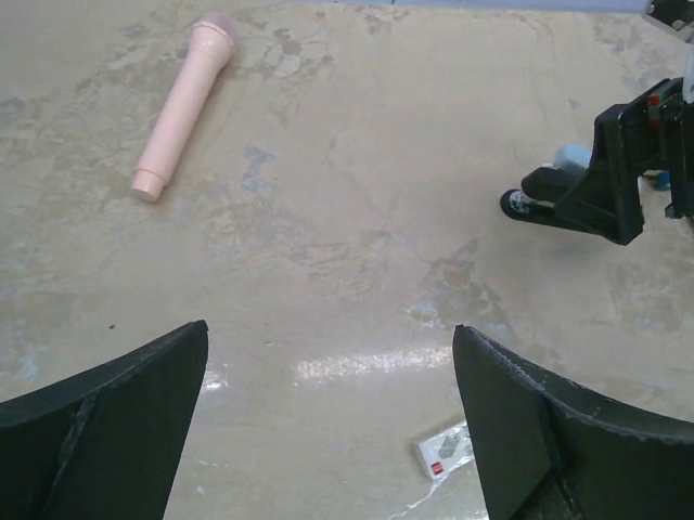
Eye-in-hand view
proximity winner the spot at pixel (225,485) vs the spot at pixel (609,348):
the spot at pixel (225,485)
depth at the spot at pixel (48,353):
34.5 cm
direct distance the spot at pixel (225,485)–the spot at pixel (294,185):
28.2 cm
foreground pick, the spot at pixel (294,185) vs the spot at pixel (414,393):
the spot at pixel (414,393)
